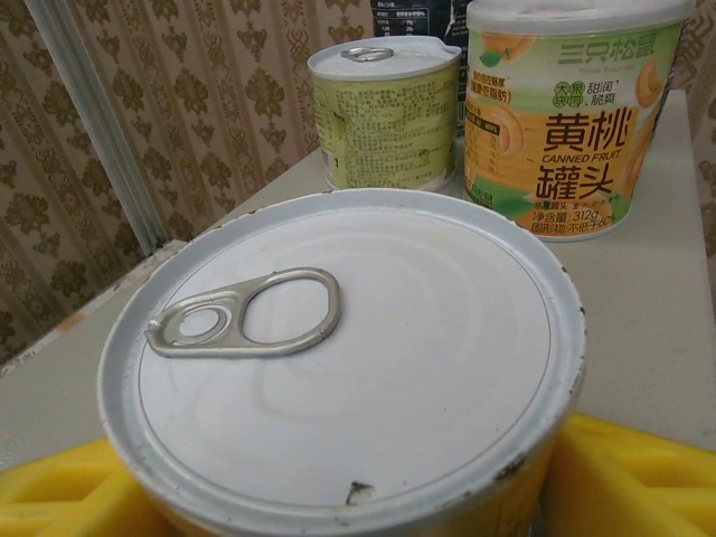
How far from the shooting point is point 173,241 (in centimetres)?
89.8

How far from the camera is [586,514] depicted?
0.214ft

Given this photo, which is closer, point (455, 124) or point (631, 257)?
point (631, 257)

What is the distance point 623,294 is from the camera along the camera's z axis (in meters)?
0.151

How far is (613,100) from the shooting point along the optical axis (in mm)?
145

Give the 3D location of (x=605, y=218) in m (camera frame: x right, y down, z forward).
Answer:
(0.100, -0.020, 0.177)

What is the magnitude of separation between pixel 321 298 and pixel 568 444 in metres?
0.049

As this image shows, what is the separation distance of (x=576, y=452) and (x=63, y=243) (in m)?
0.911

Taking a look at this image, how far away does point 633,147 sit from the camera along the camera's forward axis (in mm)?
161

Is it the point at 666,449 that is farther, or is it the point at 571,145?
the point at 571,145

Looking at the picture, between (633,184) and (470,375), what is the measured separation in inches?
6.18

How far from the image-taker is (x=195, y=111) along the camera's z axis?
0.704 m

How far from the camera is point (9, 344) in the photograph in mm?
726

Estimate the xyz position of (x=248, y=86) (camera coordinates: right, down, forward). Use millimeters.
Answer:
(-164, -265, 634)

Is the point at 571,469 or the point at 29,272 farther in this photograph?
the point at 29,272

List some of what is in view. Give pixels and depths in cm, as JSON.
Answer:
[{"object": "short orange-labelled can", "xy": [571, 123], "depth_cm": 15.1}]

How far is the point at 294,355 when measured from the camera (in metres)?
0.068

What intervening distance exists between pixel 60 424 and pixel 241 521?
0.377ft
